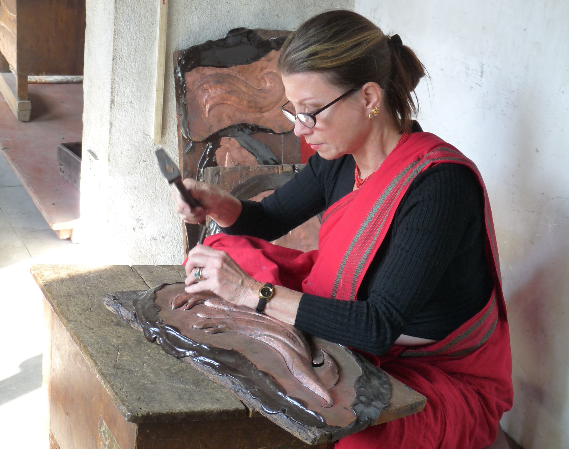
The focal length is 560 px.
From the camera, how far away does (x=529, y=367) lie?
2.08 metres

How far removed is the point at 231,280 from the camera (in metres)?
1.37

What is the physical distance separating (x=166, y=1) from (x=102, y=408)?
6.46 ft

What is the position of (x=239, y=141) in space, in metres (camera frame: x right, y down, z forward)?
(-0.23, -0.43, 2.89)

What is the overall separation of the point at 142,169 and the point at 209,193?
1143 mm

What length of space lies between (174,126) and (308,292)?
1512mm

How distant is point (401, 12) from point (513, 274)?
4.76 feet

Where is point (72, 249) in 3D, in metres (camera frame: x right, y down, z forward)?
(-1.39, 0.17, 3.65)

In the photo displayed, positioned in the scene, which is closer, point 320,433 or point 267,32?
point 320,433

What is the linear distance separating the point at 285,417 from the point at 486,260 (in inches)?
30.2

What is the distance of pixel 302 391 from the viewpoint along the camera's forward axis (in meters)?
1.13

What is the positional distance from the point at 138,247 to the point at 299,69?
5.68 feet

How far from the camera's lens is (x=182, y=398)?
3.63 ft

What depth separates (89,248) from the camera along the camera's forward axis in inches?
113

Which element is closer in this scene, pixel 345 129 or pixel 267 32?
pixel 345 129

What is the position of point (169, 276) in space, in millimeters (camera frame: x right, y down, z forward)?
(-370, 168, 1796)

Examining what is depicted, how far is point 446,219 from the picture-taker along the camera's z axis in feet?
4.37

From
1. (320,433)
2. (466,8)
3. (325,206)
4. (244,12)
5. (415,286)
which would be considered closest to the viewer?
(320,433)

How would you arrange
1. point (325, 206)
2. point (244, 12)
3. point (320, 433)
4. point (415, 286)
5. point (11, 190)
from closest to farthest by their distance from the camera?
1. point (320, 433)
2. point (415, 286)
3. point (325, 206)
4. point (244, 12)
5. point (11, 190)

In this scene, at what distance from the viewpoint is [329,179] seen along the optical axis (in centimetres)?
183

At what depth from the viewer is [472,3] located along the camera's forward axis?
2301 millimetres

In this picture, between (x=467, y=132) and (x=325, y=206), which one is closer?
(x=325, y=206)

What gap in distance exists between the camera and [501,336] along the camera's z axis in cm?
156
